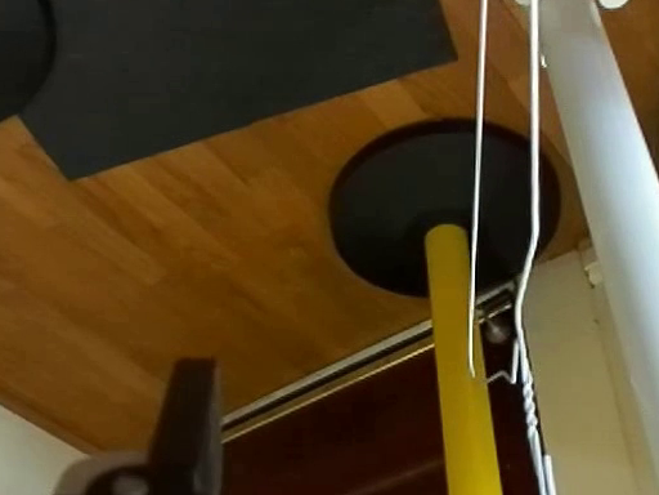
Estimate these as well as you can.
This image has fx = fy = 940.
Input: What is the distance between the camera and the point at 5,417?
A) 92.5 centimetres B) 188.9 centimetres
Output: B) 188.9 centimetres
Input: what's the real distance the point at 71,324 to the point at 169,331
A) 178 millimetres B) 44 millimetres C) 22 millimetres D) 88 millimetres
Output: A) 178 millimetres
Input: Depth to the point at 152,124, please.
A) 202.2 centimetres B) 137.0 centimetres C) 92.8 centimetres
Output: B) 137.0 centimetres
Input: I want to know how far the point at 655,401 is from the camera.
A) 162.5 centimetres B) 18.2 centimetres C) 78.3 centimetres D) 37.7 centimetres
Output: D) 37.7 centimetres
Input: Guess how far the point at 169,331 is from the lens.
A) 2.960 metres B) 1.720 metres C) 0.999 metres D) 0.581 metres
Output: B) 1.720 metres
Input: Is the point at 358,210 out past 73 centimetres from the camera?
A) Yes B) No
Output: A) Yes
